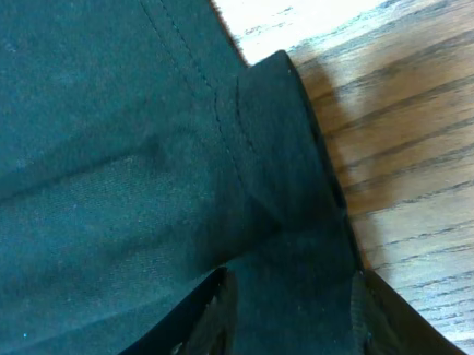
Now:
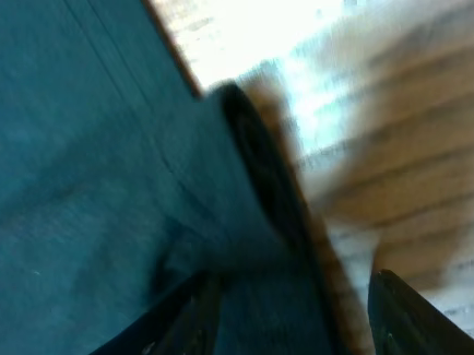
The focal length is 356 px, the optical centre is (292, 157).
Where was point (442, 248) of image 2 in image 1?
[441, 171]
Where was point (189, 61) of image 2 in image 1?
[220, 9]
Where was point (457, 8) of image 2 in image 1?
out of view
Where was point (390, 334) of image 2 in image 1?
on the gripper
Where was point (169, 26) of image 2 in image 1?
out of view
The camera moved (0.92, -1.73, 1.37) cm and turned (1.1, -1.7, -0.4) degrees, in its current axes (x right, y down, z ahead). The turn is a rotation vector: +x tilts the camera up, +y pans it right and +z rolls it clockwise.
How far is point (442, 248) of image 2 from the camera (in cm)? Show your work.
Same point in image 1: (441, 171)
Lens distortion: small
Without the rotation = (441, 171) rotated by (-1.1, 1.7, 0.4) degrees = (454, 179)
Parallax in y = 179 - 248 = -69 px
Pixels from centre = 179 - 157 = 22 px
Depth = (focal length * move down - pixels from centre * move ahead) / parallax = (356 * (-1.73) - 22 * 1.37) / (-69) = (-615.88 - 30.14) / (-69) = -646.02 / (-69) = 9.4 cm
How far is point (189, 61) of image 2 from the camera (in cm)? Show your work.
Same point in image 1: (220, 9)
Lens distortion: small
Without the rotation = (220, 9) rotated by (-1.1, 1.7, 0.4) degrees = (232, 17)
Parallax in y = 17 - 61 = -44 px
Pixels from centre = 17 - 157 = -140 px
Depth = (focal length * move down - pixels from centre * move ahead) / parallax = (356 * (-1.73) - (-140) * 1.37) / (-44) = (-615.88 - (-191.8)) / (-44) = -424.08 / (-44) = 9.6 cm
